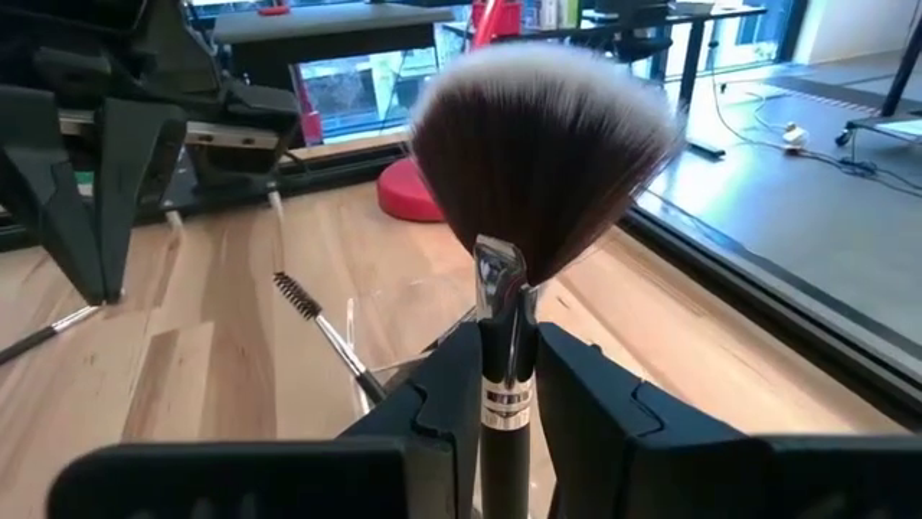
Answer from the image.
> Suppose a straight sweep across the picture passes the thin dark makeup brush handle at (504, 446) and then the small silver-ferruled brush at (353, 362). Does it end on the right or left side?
left
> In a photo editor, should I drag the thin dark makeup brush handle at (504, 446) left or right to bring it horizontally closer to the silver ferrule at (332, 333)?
left
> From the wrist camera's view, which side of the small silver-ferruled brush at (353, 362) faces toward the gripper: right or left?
right
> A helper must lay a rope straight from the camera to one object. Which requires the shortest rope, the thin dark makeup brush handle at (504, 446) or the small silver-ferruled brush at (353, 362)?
the thin dark makeup brush handle
